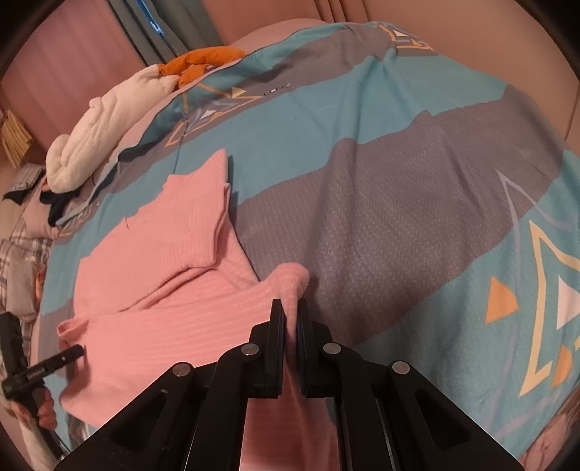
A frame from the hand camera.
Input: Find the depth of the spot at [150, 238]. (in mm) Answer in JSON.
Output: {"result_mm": 244}
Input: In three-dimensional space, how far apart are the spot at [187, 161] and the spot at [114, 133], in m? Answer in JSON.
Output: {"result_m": 0.404}
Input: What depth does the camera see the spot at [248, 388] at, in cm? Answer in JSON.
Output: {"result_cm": 6.7}
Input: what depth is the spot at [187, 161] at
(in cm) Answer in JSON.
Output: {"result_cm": 32.2}
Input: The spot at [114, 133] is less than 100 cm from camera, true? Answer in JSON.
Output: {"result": true}
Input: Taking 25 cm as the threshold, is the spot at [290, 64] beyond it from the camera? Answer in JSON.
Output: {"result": true}
